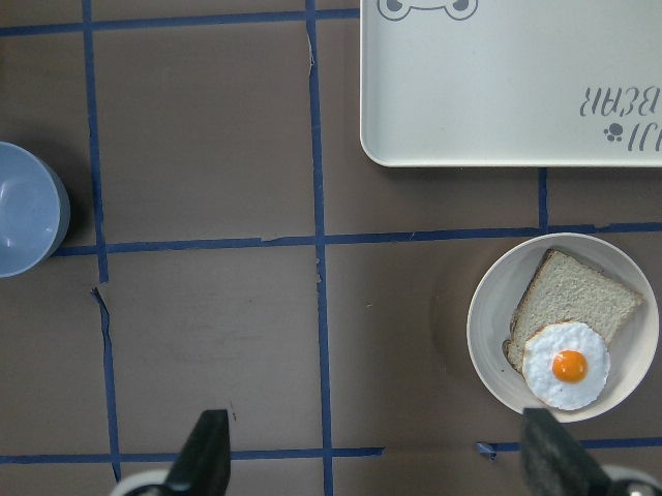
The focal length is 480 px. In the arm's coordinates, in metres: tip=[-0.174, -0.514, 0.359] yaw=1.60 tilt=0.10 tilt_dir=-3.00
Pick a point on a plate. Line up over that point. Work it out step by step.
Plate: pixel (504, 283)
Spot straight below the gripper: (352, 297)
Offset right in the picture: about 0.162 m
Offset up in the picture: about 0.012 m
Picture right, in the arm's axes = (cos(yaw), sin(yaw)) = (cos(1.60), sin(1.60)) = (-0.029, 1.000)
Picture up, in the arm's axes = (-sin(yaw), cos(yaw)) = (-1.000, -0.029)
Move = offset right * picture right + offset up * picture up = 0.162 * (-0.029, 1.000) + 0.012 * (-1.000, -0.029) = (-0.017, 0.162) m
Goal = tip + move = (-0.174, -0.514) + (-0.017, 0.162) = (-0.191, -0.352) m
Length of the move = sqrt((-0.017)^2 + 0.162^2) = 0.163 m
Lined up before the move (within 0.02 m)? 0.163 >= 0.02, so no
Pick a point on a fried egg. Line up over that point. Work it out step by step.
Fried egg: pixel (566, 355)
Spot straight below the gripper: (352, 297)
Offset right in the picture: about 0.214 m
Offset up in the picture: about -0.060 m
Picture right, in the arm's axes = (cos(yaw), sin(yaw)) = (cos(1.60), sin(1.60)) = (-0.029, 1.000)
Picture up, in the arm's axes = (-sin(yaw), cos(yaw)) = (-1.000, -0.029)
Move = offset right * picture right + offset up * picture up = 0.214 * (-0.029, 1.000) + (-0.060) * (-1.000, -0.029) = (0.054, 0.216) m
Goal = tip + move = (-0.174, -0.514) + (0.054, 0.216) = (-0.120, -0.298) m
Length of the move = sqrt(0.054^2 + 0.216^2) = 0.223 m
Lined up before the move (within 0.02 m)? 0.223 >= 0.02, so no
